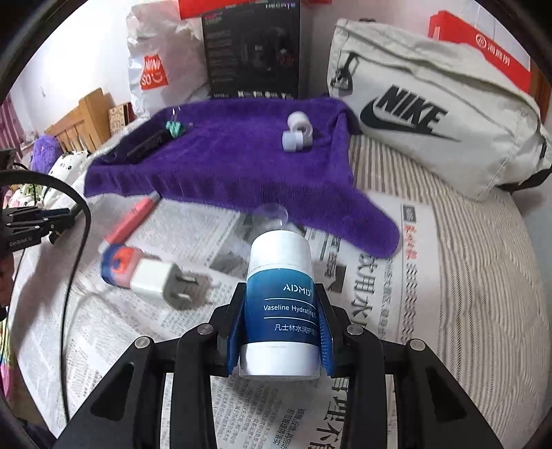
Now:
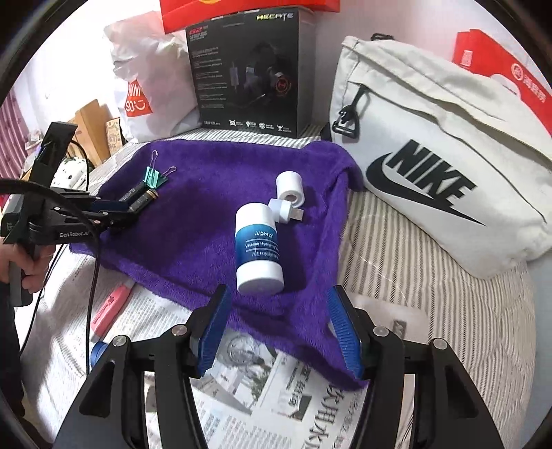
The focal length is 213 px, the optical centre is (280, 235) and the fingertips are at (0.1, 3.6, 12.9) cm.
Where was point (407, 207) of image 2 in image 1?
[397, 138]
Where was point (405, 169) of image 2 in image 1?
[391, 107]
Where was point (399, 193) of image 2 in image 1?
[389, 128]
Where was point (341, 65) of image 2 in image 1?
[334, 39]
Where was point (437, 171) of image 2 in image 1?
[415, 105]
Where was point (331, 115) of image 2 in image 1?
[328, 77]
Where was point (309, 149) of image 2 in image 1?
[312, 101]
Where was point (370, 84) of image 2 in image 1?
[358, 51]
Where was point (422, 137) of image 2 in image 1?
[401, 83]
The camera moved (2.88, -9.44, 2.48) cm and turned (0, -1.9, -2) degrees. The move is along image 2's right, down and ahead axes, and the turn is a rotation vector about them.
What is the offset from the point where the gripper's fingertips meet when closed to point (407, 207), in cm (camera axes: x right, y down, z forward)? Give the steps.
Same point in image 1: (397, 138)
Lens distortion: too large to triangulate
Estimated depth ≈ 20.7 cm
Right of the camera ≈ 14.3 cm
Down from the camera ≈ -3.1 cm
From the fingertips = (right, down, depth) - fingertips = (14.3, -3.1, 20.7) - (0.1, 3.6, 12.9) = (14.2, -6.7, 7.8) cm
Between the fingers? no
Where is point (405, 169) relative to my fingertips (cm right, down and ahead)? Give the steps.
Same point in image 1: (391, 107)
Lens distortion: too large to triangulate
Estimated depth ≈ 18.5 cm
Right of the camera ≈ 12.9 cm
Down from the camera ≈ -6.8 cm
From the fingertips = (right, down, depth) - fingertips = (12.9, -6.8, 18.5) - (0.1, 3.6, 12.9) = (12.8, -10.4, 5.6) cm
Between the fingers? no
